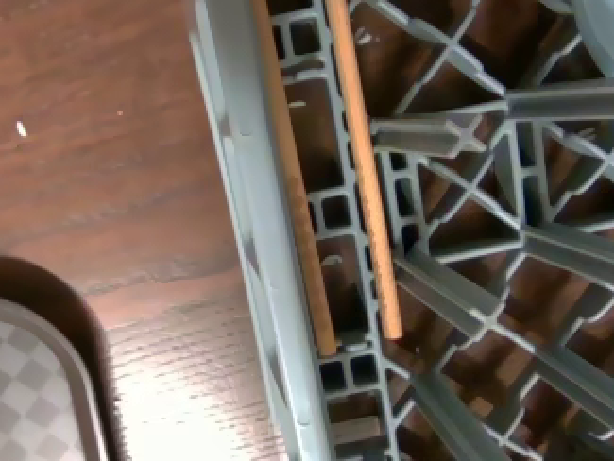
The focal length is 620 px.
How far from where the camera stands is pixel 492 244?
0.254 m

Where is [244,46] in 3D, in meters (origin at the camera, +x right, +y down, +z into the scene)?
(-0.015, -0.044, 0.147)

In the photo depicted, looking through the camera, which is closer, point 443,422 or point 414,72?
point 443,422

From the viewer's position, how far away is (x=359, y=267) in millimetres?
252

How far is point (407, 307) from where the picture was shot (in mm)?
270

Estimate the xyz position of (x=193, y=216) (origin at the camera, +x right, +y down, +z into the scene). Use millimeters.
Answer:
(-48, -6, 255)

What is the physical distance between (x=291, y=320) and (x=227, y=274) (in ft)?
0.340

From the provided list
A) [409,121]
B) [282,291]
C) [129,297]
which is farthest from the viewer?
[129,297]

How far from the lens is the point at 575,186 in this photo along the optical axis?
0.254 m

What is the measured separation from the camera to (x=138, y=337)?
0.851 feet

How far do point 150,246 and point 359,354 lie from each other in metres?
0.098

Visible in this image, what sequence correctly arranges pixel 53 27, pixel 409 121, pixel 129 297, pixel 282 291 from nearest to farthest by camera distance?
pixel 282 291 < pixel 409 121 < pixel 53 27 < pixel 129 297

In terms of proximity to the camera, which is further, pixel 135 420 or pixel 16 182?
pixel 135 420

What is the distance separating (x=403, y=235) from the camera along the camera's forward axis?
0.825 feet

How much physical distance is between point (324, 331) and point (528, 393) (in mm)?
107

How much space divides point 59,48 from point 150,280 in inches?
3.98

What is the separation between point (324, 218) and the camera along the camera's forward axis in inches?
9.87

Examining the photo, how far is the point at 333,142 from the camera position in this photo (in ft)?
0.815

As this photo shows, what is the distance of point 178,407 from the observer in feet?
0.875

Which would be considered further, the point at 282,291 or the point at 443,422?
the point at 443,422

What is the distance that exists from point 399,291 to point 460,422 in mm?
65

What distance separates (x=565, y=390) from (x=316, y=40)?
164mm

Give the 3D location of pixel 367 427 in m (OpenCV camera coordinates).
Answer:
(0.025, 0.085, 0.264)
